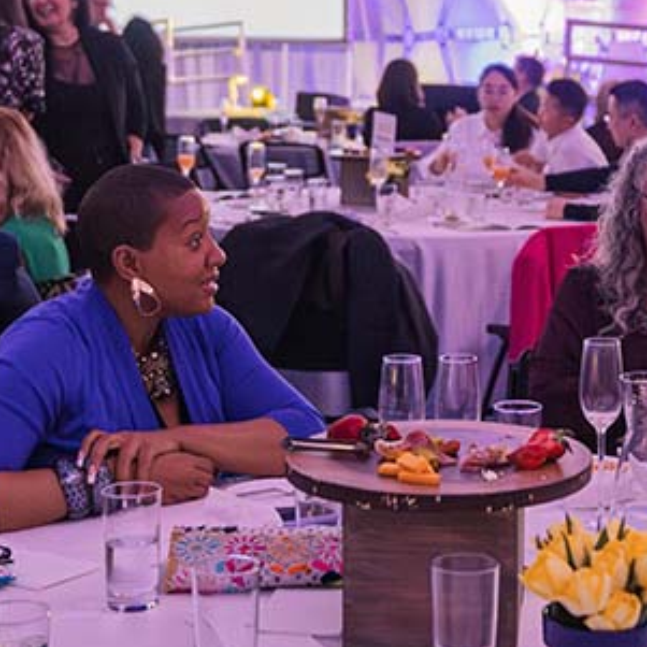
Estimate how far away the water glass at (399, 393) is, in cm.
236.7
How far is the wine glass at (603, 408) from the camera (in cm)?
251.0
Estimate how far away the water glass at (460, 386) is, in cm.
250.0
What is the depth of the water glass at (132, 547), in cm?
199.4
